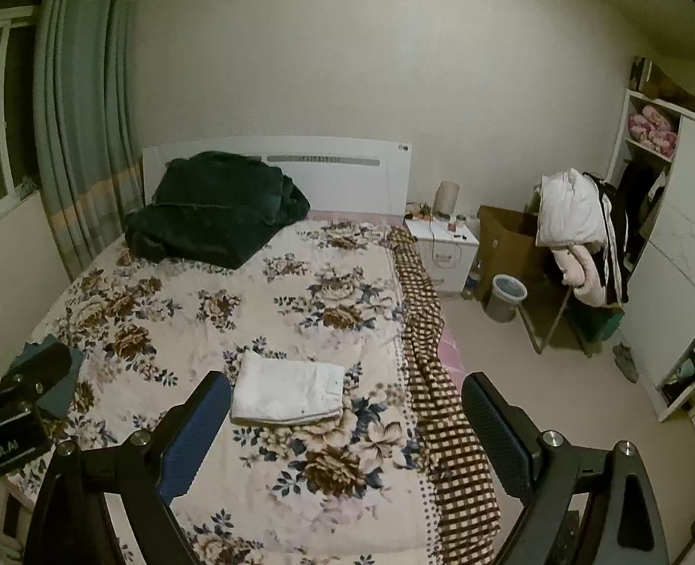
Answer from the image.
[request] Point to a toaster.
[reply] This image doesn't seem to have a toaster in it.
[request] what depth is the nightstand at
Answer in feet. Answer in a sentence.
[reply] The camera is 6.9 feet from the nightstand.
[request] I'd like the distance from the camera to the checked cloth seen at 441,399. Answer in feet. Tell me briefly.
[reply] Maybe 3.1 feet.
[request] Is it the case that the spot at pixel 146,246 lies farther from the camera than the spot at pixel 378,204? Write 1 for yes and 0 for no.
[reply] 0
